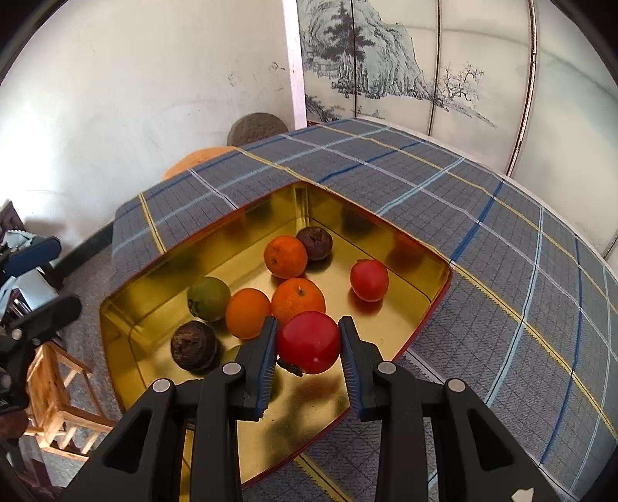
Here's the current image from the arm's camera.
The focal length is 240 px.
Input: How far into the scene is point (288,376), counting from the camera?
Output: About 157 millimetres
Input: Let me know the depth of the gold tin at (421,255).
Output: About 170 millimetres
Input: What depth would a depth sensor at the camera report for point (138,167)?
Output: About 1149 millimetres
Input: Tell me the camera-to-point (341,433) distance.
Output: About 126 millimetres
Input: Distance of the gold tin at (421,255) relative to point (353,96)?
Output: About 1368 millimetres
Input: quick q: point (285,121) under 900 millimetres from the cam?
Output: Nope
